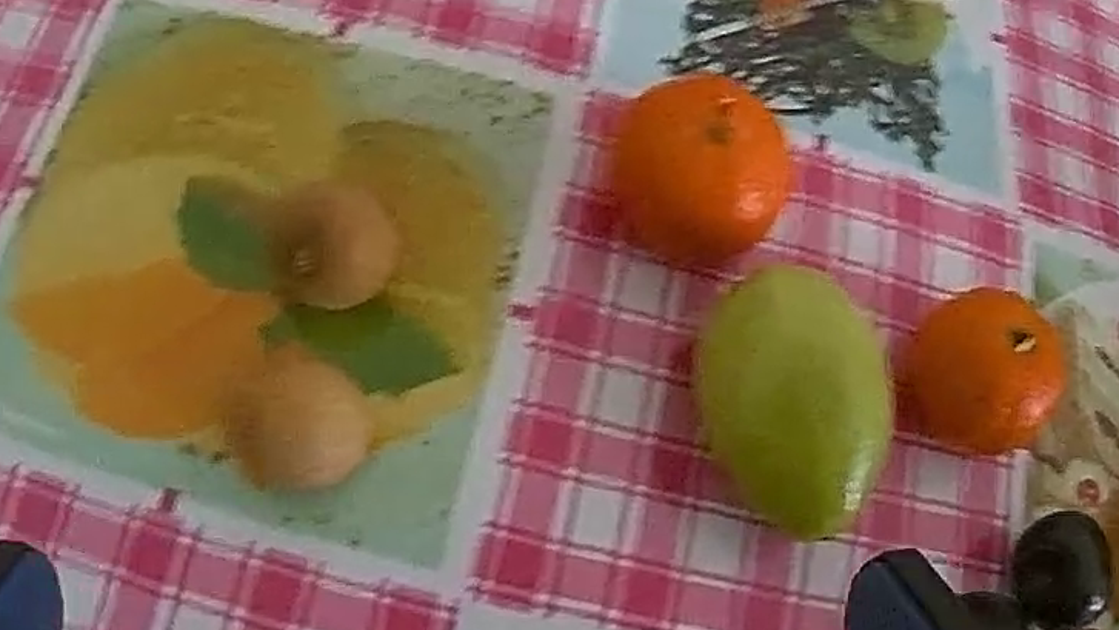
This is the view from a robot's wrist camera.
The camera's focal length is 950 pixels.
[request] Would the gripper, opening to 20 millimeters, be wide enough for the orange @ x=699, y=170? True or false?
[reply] false
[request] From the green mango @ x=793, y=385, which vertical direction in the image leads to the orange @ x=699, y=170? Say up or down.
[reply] up
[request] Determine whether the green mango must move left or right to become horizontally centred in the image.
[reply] left
